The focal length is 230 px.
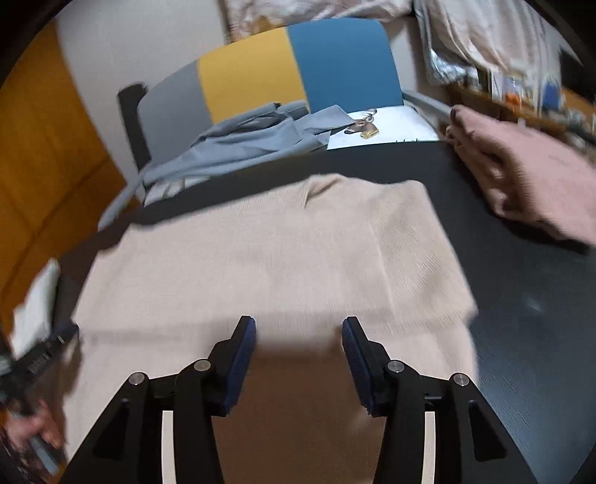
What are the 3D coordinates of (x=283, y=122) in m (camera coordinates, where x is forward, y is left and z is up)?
(0.679, 0.047, 0.472)

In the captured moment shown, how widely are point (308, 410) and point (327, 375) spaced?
0.025 meters

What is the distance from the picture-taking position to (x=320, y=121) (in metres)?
0.595

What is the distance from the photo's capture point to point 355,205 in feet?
0.713

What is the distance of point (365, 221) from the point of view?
200mm

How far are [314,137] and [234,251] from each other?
1.552 feet

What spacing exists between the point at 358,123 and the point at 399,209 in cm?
53.4

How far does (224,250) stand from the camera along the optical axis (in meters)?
0.216

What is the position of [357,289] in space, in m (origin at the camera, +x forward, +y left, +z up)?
(0.158, -0.043, -0.020)

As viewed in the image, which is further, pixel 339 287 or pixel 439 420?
pixel 339 287

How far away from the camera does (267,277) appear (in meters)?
0.181

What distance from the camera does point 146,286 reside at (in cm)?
21.0

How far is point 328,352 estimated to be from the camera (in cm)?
13.4

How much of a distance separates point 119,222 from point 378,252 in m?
0.576

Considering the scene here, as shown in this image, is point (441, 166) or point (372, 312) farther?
point (441, 166)

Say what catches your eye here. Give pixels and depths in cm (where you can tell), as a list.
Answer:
- folded white cloth [37, 298]
- black table [522, 298]
- beige knit sweater [279, 253]: 19.5 cm
- pink garment [533, 179]
- grey garment [253, 142]: 64.5 cm

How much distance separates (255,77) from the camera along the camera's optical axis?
25.22 inches

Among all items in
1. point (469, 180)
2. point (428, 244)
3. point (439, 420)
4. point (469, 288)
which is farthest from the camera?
point (469, 180)
